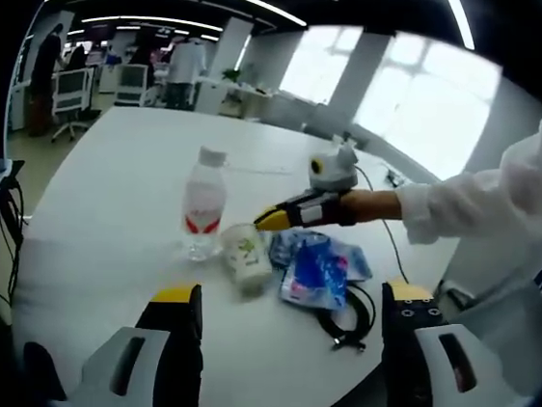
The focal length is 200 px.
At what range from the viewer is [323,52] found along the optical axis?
3128mm

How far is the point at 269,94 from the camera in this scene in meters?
3.18

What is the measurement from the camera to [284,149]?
2.975ft

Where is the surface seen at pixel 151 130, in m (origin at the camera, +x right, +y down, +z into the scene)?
(-0.440, -0.260, 0.624)

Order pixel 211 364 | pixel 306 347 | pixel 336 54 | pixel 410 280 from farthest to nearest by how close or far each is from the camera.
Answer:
pixel 336 54, pixel 410 280, pixel 306 347, pixel 211 364

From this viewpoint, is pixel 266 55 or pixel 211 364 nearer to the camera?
pixel 211 364

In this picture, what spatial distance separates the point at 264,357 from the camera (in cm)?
20.6

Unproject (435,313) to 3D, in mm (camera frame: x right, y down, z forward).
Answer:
(73, 51, 60)

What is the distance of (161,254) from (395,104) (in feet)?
9.99

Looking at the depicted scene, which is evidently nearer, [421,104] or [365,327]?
[365,327]

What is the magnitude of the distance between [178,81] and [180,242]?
2596 mm

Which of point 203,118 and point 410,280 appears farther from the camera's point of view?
point 203,118

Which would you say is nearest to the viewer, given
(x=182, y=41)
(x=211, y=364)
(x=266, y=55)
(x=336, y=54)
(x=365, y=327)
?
(x=211, y=364)

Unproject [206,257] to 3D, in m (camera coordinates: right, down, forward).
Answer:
(-0.101, 0.083, 0.302)

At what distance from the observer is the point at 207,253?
0.30 metres

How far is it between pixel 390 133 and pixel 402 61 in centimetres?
119.5

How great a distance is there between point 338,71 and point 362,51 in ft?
2.00

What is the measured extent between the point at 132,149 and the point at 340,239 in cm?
62.6

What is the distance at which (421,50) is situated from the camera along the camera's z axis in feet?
5.45

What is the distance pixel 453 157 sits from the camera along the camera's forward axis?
1646mm

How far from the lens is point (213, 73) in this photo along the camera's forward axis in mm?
4584

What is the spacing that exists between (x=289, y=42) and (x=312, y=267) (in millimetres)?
5257

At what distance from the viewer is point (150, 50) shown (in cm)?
169.2
